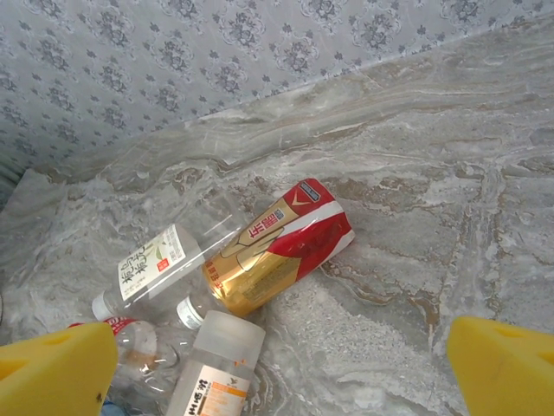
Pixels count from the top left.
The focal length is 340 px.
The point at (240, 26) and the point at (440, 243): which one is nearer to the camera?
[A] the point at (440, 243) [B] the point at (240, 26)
[A]
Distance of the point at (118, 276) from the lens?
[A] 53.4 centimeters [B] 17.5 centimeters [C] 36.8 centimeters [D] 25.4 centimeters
[C]
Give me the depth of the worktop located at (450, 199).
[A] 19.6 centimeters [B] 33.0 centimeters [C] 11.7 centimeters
[B]
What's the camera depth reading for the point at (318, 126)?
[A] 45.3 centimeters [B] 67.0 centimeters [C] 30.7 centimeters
[A]
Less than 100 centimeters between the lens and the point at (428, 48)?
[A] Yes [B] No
[A]
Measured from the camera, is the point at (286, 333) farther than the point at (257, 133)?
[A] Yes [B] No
[B]
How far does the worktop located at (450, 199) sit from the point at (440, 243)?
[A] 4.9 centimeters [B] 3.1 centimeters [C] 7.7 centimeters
[A]
